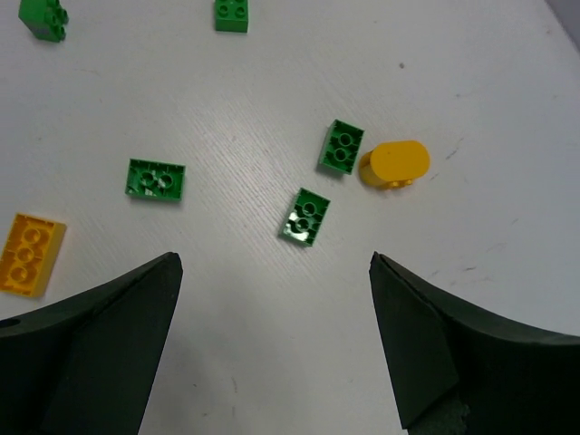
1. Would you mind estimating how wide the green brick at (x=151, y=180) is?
I'd say 0.033 m.
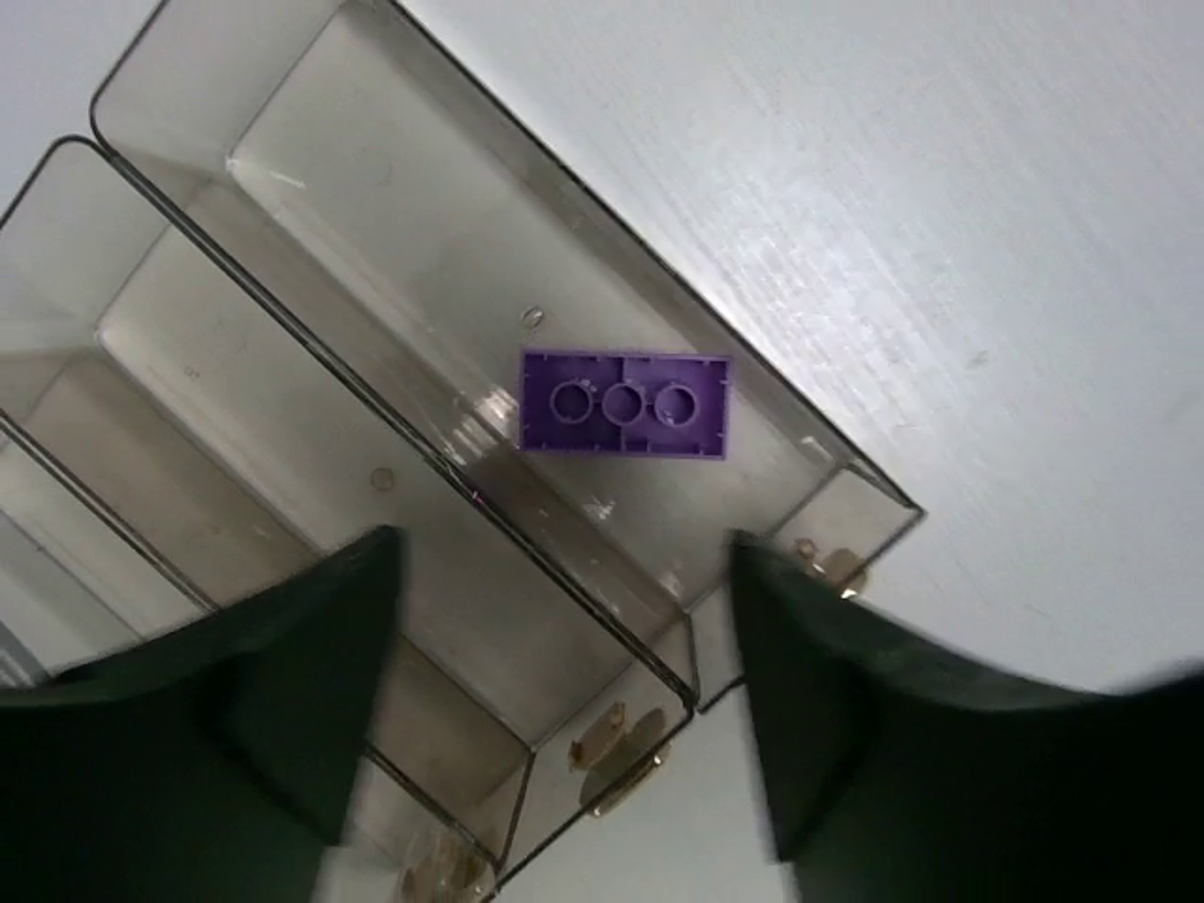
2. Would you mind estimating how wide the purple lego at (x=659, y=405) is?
I'd say 0.030 m.
